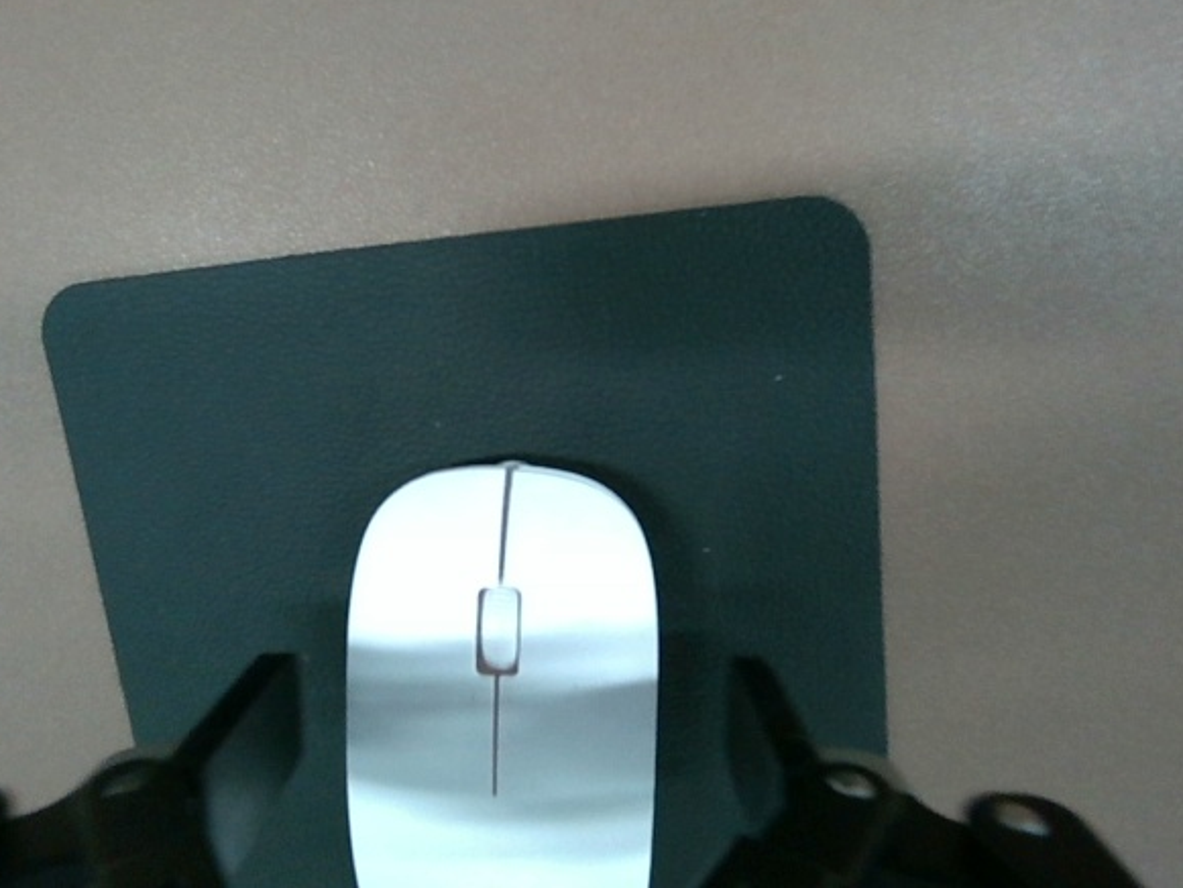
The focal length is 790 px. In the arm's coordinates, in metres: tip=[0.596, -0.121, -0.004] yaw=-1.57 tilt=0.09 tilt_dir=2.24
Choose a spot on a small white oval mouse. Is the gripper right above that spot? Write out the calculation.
Small white oval mouse: pixel (501, 677)
Where the gripper would land: (512, 706)
Error right in the image: about 0.003 m
Error up in the image: about 0.020 m
Image right, in the arm's axes = (cos(yaw), sin(yaw)) = (cos(-1.57), sin(-1.57)) = (0.001, -1.000)
Image up, in the arm's axes = (-sin(yaw), cos(yaw)) = (1.000, 0.001)
Move = error right * image right + error up * image up = 0.003 * (0.001, -1.000) + 0.020 * (1.000, 0.001) = (0.020, -0.003) m
Goal = tip + move = (0.596, -0.121) + (0.020, -0.003) = (0.616, -0.124) m
Distance to move = sqrt(0.020^2 + (-0.003)^2) = 0.02022 m
Lined up (within 0.02 m)? 0.02022 >= 0.02, so no
